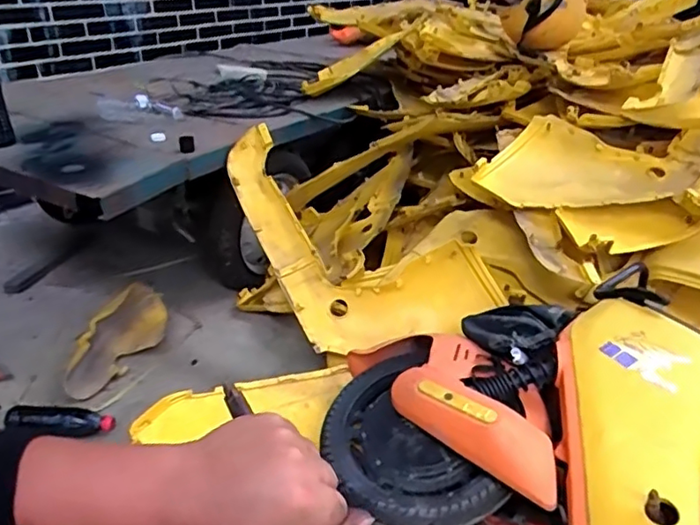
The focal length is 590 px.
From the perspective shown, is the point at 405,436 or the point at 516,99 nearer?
the point at 405,436

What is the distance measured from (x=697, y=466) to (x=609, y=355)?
0.219 m

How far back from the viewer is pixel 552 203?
142.1cm

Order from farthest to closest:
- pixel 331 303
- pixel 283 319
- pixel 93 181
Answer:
pixel 283 319, pixel 331 303, pixel 93 181

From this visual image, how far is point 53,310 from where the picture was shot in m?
1.649

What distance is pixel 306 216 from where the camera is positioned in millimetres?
1908

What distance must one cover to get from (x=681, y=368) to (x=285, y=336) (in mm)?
914

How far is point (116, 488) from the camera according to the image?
34.8 cm

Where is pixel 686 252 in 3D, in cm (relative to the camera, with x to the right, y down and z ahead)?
(77.0, -2.3, 134.8)

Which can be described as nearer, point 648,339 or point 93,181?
point 648,339

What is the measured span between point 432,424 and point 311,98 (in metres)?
1.296

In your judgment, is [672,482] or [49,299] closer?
[672,482]

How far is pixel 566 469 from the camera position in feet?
3.009

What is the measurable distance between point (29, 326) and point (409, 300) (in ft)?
3.413

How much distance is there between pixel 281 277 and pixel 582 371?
2.212 feet

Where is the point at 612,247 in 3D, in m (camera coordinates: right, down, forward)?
(0.597, -0.035, 1.339)

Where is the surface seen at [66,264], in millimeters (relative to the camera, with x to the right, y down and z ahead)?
(-846, 7, 1758)

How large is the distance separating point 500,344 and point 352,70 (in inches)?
50.36

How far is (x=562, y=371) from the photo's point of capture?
1.018 metres

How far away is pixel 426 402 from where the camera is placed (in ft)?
3.409

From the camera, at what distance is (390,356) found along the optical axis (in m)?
1.225

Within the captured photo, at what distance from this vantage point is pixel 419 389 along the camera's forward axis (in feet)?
3.470

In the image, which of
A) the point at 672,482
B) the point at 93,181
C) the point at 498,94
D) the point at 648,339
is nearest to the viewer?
the point at 672,482
